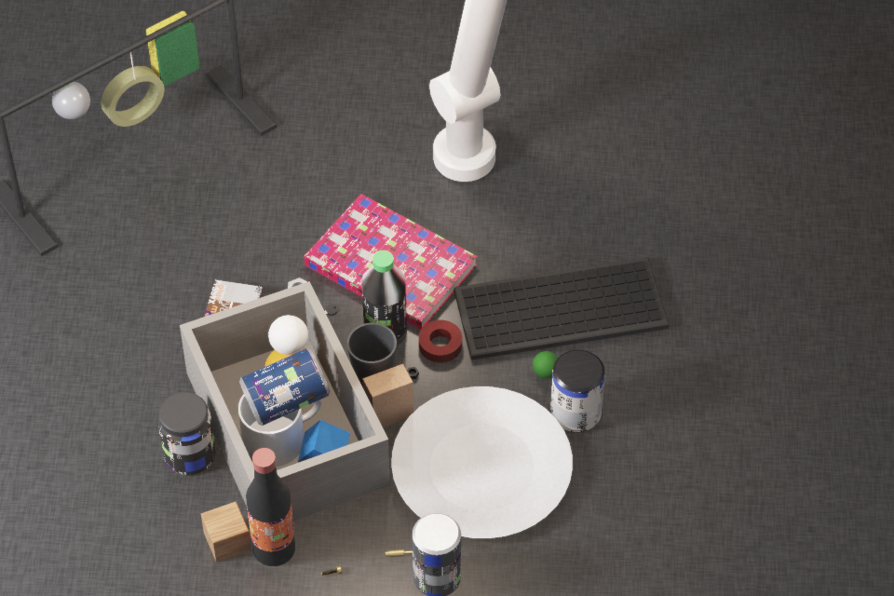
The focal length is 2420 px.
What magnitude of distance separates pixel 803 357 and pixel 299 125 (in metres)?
0.889

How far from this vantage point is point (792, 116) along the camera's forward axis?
12.710 ft

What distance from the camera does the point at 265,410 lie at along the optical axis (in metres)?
3.372

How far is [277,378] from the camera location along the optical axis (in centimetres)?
337.5

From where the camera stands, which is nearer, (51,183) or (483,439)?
(483,439)

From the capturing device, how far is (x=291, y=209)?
376.1 centimetres

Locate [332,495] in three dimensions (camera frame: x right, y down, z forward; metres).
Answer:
(-0.161, 0.279, 3.413)

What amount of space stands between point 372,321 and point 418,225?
0.224m

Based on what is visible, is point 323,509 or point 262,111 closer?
point 323,509

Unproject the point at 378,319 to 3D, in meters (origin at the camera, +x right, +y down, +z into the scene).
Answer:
(-0.100, 0.032, 3.545)

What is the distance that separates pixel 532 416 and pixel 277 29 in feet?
2.880

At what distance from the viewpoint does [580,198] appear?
3773 mm

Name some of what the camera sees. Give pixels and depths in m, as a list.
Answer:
- keyboard (560,308): 3.624 m
- cup (371,349): 3.529 m

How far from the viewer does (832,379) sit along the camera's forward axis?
356.6cm

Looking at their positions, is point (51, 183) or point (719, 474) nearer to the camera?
point (719, 474)

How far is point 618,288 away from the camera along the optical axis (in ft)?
11.964

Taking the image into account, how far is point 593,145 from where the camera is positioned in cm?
383.8

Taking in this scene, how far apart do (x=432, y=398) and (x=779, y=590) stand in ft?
1.905
